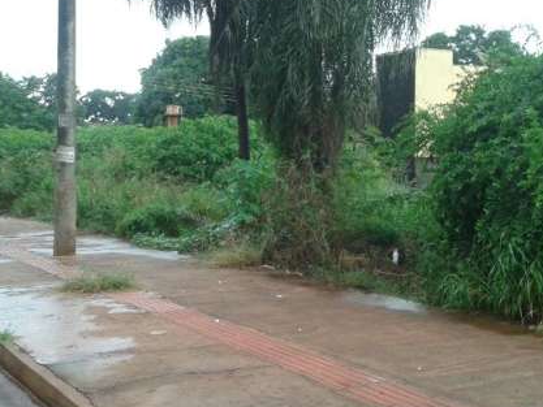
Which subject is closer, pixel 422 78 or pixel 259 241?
pixel 259 241

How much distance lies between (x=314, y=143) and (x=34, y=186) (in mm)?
14523

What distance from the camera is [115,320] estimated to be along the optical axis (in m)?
8.59

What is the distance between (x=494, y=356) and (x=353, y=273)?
3939mm

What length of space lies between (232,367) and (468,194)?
3.56 meters

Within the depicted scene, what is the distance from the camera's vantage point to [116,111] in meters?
79.9

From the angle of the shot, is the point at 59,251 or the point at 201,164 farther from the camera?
the point at 201,164

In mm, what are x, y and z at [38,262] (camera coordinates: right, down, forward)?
(-3640, 917, 13083)

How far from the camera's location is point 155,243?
597 inches

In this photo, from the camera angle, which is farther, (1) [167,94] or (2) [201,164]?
(1) [167,94]

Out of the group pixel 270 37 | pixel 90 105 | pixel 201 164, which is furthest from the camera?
pixel 90 105

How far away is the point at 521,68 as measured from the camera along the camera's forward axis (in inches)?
355

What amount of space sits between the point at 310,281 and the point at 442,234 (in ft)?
6.87

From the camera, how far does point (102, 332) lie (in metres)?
8.05

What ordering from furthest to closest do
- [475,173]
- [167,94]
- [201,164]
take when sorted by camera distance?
[167,94] → [201,164] → [475,173]

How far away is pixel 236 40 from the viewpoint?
1317cm

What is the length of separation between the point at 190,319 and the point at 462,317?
9.21 feet

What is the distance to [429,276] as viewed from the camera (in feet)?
32.0

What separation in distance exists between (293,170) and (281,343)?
499 centimetres

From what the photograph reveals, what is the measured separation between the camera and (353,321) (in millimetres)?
8387

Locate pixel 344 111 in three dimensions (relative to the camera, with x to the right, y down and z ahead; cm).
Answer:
(108, -137, 1244)

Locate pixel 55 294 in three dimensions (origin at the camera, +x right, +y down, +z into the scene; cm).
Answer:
(-262, 111, 1013)

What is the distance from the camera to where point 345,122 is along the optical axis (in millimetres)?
12533
